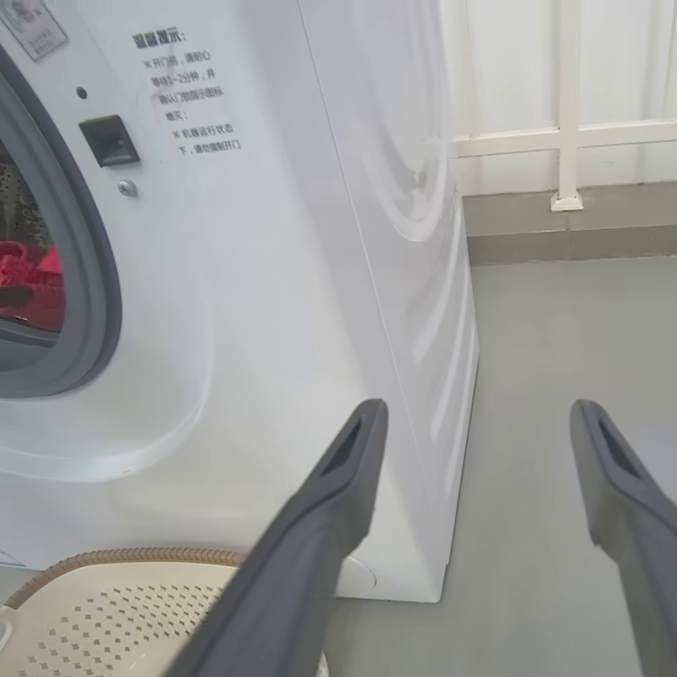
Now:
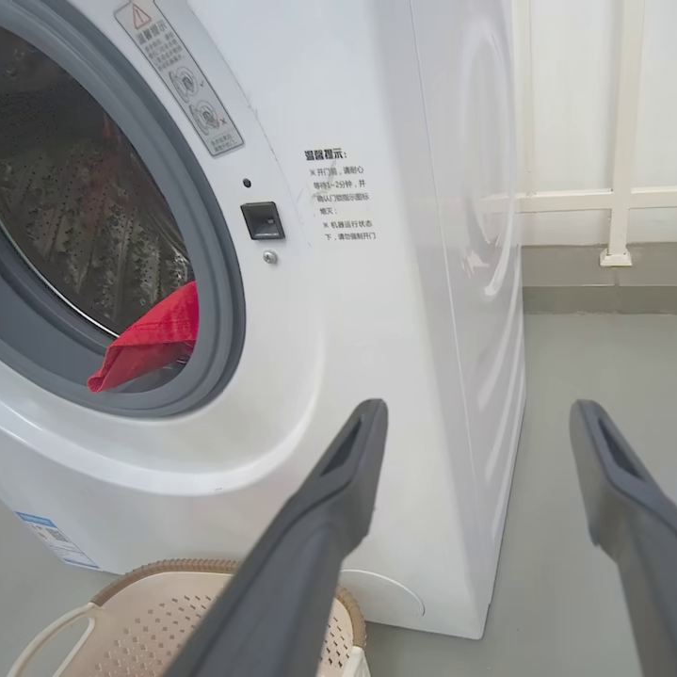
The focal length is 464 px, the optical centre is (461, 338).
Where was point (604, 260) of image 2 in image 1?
[554, 205]
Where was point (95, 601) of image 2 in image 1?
[10, 603]
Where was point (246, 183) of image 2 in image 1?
[80, 93]
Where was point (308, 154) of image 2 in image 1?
[138, 40]
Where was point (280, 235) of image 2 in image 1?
[132, 158]
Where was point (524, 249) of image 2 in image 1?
[470, 197]
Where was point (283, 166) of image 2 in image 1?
[111, 60]
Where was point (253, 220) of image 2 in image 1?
[99, 142]
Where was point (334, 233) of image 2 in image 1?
[189, 145]
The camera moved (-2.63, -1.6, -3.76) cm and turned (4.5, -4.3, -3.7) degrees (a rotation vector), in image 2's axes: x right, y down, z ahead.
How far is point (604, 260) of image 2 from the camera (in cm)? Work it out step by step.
Same point in image 1: (554, 205)
Lens distortion: small
With the camera's turn undone = (554, 205) rotated by (-4.5, 4.3, 3.7) degrees = (596, 249)
Shift in y = 249 − 260 = -11 px
Pixels from centre = 249 − 338 = -89 px
Depth = (focal length × move down − pixels from centre × move ahead) ÷ shift = (464 × (-1.6) − (-89) × (-3.76)) ÷ (-11) = (-742.4 − 334.64) ÷ (-11) = -1077.04 ÷ (-11) = 97.9 cm
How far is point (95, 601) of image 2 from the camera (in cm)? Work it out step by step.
Same point in image 1: (10, 603)
Lens distortion: too large to triangulate
Estimated depth ≈ 41.4 cm
